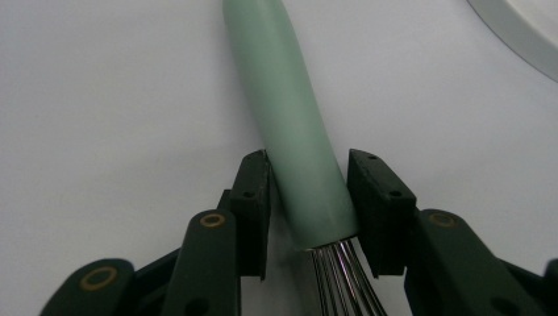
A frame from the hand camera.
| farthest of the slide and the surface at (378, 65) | No slide in view. |
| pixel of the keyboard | Not in the image. |
